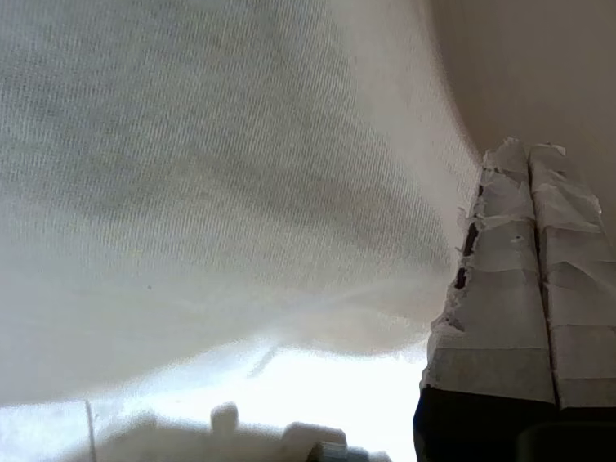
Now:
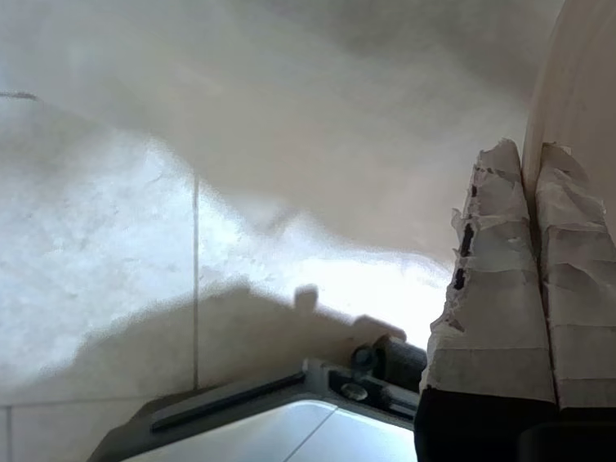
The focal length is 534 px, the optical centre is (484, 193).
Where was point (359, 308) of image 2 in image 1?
[287, 416]
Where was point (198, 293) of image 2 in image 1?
[94, 438]
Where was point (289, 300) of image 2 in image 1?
[205, 424]
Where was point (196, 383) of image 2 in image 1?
out of view
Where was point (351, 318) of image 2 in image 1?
[280, 429]
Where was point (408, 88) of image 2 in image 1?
[206, 239]
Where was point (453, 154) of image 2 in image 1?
[289, 298]
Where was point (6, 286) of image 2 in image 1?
out of view
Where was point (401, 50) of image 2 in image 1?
[185, 198]
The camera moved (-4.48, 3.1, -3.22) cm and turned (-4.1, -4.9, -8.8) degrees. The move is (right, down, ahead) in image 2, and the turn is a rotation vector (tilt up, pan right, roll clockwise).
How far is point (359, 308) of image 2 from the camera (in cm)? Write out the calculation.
Match in image 1: (287, 416)
Lens distortion: small
Without the rotation = (287, 416) rotated by (4.1, 4.9, 8.8) degrees = (314, 340)
Disparity in x = 314 − 359 = -45 px
Pixels from centre = 314 − 484 = -170 px
Depth = (focal length × move right − pixels from centre × move ahead) ÷ disparity = (534 × (-4.48) − (-170) × (-3.22)) ÷ (-45) = (-2392.32 − 547.4) ÷ (-45) = -2939.72 ÷ (-45) = 65.3 cm
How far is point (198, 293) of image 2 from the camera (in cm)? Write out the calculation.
Match in image 1: (94, 438)
Lens distortion: too large to triangulate
Estimated depth ≈ 59.9 cm
